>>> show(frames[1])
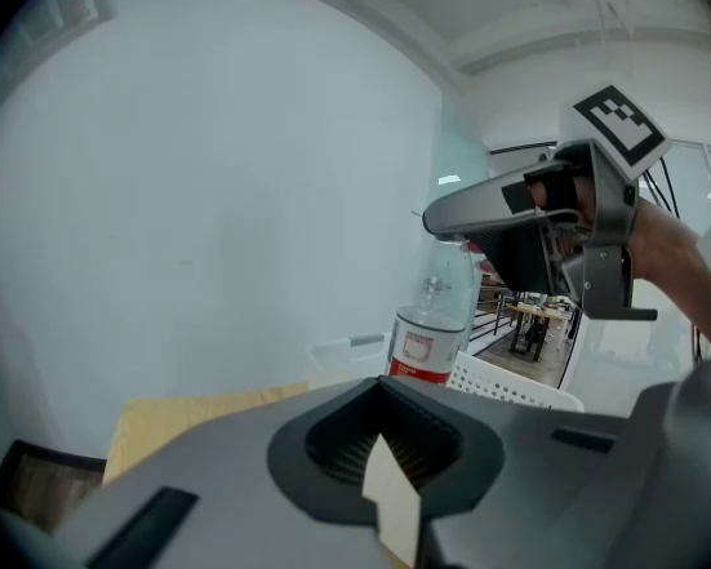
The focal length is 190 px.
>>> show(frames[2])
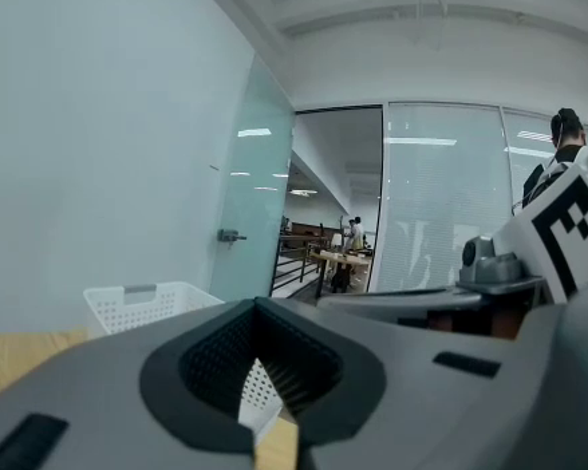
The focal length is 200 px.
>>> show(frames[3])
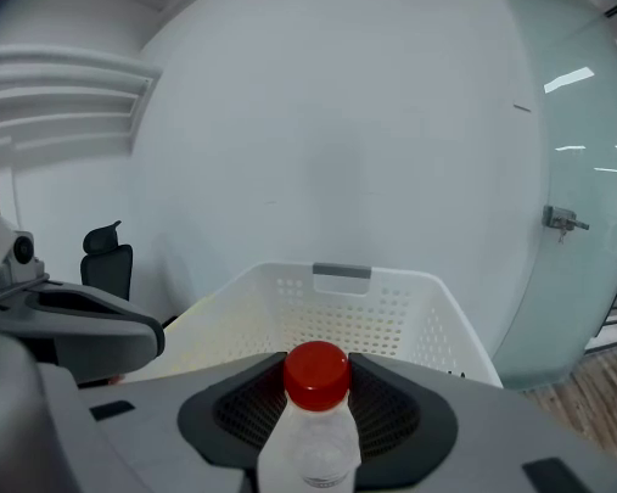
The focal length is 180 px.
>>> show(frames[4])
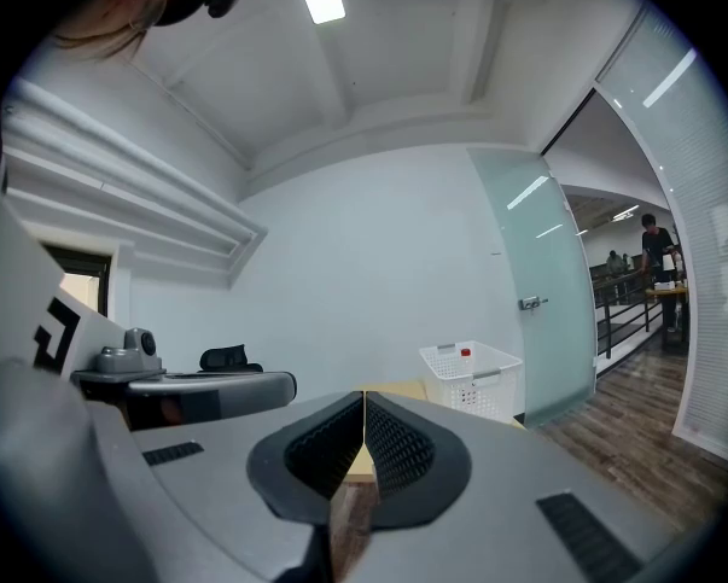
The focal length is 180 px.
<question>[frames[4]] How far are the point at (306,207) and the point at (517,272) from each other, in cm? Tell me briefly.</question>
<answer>Best guess: 176.6cm.</answer>
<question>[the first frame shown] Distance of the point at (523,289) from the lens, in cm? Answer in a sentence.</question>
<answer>The point at (523,289) sits about 14.0cm away.</answer>
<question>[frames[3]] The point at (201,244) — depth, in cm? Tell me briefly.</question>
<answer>Looks like 103.2cm.</answer>
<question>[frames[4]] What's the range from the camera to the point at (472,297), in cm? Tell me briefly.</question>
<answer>Depth: 119.4cm.</answer>
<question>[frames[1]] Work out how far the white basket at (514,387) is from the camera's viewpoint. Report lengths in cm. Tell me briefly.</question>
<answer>About 24.3cm from the camera.</answer>
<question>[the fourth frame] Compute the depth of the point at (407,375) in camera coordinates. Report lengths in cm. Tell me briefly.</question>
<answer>Depth: 121.0cm.</answer>
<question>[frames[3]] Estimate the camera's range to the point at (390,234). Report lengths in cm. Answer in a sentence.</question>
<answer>The point at (390,234) sits about 67.0cm away.</answer>
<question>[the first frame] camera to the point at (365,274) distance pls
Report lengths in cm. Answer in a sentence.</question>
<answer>I'd say 94.1cm.</answer>
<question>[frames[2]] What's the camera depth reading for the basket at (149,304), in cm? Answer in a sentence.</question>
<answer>It's roughly 38.8cm from the lens.</answer>
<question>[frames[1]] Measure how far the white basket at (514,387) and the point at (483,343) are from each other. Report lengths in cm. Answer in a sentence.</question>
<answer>They're about 296.9cm apart.</answer>
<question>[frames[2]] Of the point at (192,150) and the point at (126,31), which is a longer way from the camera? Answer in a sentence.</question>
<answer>The point at (192,150) lies farther out.</answer>
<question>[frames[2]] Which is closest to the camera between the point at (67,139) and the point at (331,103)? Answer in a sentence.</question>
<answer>It looks like the point at (67,139) is nearer.</answer>
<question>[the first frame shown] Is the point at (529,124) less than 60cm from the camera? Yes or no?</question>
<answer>No</answer>
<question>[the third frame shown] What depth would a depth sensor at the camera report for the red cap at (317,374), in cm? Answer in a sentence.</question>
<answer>I'd estimate 8.5cm.</answer>
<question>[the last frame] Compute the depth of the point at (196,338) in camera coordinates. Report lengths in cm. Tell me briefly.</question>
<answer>Roughly 109.9cm from the viewpoint.</answer>
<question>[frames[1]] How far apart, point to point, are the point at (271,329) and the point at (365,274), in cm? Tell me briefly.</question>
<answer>About 48.5cm, straight-line.</answer>
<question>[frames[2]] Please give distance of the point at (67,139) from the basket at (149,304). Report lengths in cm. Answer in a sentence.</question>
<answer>That's roughly 65.9cm.</answer>
